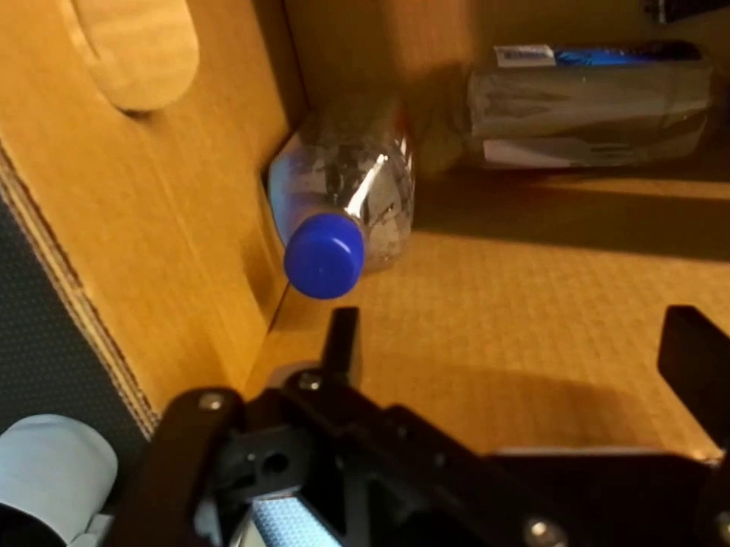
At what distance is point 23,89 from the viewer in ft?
0.419

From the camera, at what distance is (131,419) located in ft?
5.634

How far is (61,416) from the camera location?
1.726 metres

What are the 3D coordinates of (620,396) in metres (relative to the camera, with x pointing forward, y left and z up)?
(0.169, -0.080, -0.039)

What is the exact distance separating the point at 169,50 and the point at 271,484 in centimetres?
12.3

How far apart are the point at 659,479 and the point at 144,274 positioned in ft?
0.443

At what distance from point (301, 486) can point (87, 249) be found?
0.076 meters

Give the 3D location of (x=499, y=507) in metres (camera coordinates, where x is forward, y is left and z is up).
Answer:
(0.072, -0.018, -0.031)

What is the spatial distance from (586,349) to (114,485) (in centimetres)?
199.2

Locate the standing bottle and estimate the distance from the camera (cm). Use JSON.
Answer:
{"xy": [353, 198], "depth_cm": 23.2}

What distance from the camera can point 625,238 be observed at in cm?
25.3

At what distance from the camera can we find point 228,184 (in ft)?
0.740

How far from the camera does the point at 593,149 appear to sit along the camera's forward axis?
301 mm

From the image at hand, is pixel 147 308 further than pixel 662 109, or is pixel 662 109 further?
pixel 662 109

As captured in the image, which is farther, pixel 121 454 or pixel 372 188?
pixel 121 454

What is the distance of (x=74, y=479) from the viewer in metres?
1.624

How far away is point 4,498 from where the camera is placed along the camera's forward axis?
146.9 cm

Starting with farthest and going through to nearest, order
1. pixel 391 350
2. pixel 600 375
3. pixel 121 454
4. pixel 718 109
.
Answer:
pixel 121 454, pixel 718 109, pixel 391 350, pixel 600 375
